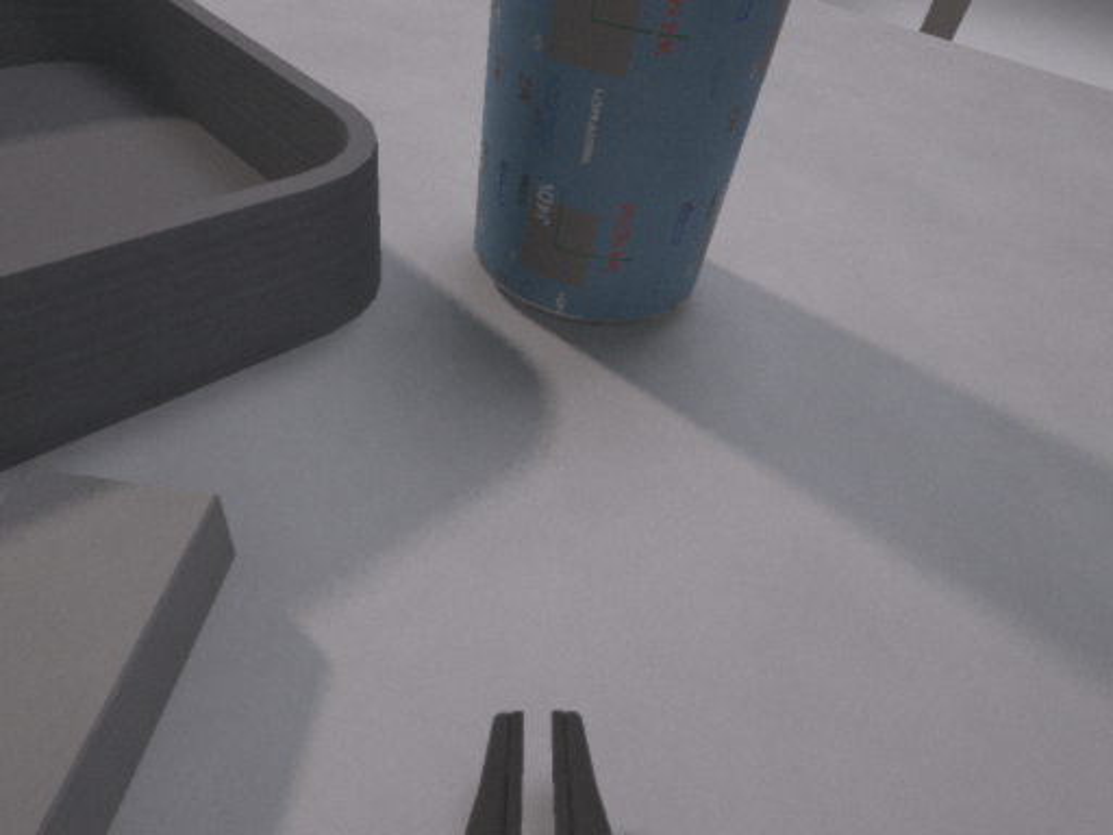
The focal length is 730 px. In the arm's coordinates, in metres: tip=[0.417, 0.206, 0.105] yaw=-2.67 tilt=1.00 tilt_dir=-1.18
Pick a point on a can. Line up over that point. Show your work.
Can: pixel (614, 146)
Spot straight below the gripper: (529, 750)
Error right in the image ≈ 0.012 m
Error up in the image ≈ 0.107 m
Image right, in the arm's axes = (cos(yaw), sin(yaw)) = (cos(-2.67), sin(-2.67)) = (-0.891, -0.454)
Image up, in the arm's axes = (-sin(yaw), cos(yaw)) = (0.454, -0.891)
Move = error right × image right + error up × image up = 0.012 × (-0.891, -0.454) + 0.107 × (0.454, -0.891) = (0.038, -0.101) m
Target = tip + move = (0.417, 0.206) + (0.038, -0.101) = (0.455, 0.105) m
Distance to move = √(0.038² + (-0.101)²) = 0.108 m
Lined up before moving (within 0.02 m)? 0.108 ≥ 0.02, so no
